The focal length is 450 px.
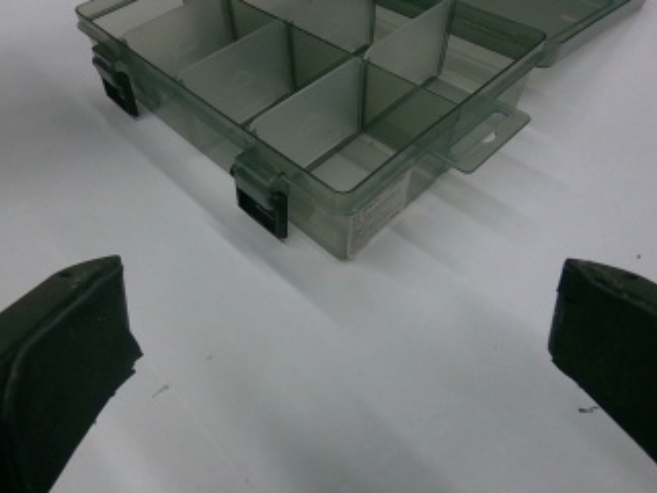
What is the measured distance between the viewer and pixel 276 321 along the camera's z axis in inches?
6.43

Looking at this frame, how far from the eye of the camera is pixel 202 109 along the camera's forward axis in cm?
17.6

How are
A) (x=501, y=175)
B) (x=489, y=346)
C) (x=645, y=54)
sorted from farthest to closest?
(x=645, y=54), (x=501, y=175), (x=489, y=346)

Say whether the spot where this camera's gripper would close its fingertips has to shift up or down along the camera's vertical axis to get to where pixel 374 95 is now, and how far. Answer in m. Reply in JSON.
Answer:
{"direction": "up", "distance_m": 0.072}

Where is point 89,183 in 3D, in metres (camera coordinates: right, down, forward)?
(-0.114, -0.030, 0.205)

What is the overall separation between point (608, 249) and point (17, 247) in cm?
24.4

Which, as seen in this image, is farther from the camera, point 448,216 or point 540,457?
point 448,216

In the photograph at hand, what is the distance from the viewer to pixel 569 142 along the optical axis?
216 mm

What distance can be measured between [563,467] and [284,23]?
206mm

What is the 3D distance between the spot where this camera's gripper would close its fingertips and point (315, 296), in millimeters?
58

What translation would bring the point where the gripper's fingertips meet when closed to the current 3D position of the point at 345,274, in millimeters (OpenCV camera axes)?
(5, 4, 62)

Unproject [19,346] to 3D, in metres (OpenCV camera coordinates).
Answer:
(-0.043, 0.014, 0.059)

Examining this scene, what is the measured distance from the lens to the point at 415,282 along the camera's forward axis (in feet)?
0.57

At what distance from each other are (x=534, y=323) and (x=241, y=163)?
0.395 ft

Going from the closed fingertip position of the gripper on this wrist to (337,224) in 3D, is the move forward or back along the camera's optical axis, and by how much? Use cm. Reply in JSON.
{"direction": "forward", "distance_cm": 4.6}

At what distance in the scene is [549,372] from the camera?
152mm

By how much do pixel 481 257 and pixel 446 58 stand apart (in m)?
0.12

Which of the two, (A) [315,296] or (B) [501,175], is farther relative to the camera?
(B) [501,175]

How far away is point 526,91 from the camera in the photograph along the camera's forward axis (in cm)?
23.9

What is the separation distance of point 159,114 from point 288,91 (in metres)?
0.07

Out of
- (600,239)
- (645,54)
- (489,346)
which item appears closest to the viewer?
(489,346)

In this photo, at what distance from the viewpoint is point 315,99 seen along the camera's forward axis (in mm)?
184

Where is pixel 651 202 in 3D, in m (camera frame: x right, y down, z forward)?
(0.135, -0.018, 0.194)

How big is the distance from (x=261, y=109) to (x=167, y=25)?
63 millimetres

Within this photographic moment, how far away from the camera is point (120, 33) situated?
0.24 m

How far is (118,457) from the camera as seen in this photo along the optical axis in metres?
0.14
